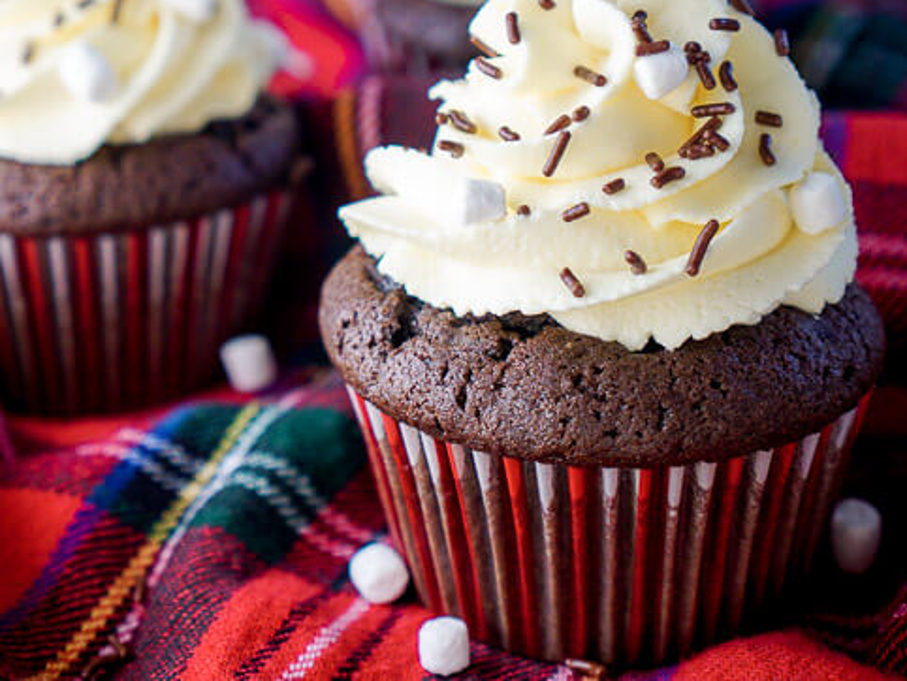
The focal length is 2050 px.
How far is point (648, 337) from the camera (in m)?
0.260
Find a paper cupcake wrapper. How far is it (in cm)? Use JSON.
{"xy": [601, 538], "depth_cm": 26.8}
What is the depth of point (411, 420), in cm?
26.7
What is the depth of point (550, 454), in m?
0.258
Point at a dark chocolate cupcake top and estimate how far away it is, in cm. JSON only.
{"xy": [595, 379], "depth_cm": 25.8}
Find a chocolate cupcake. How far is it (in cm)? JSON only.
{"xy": [608, 315], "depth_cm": 26.0}
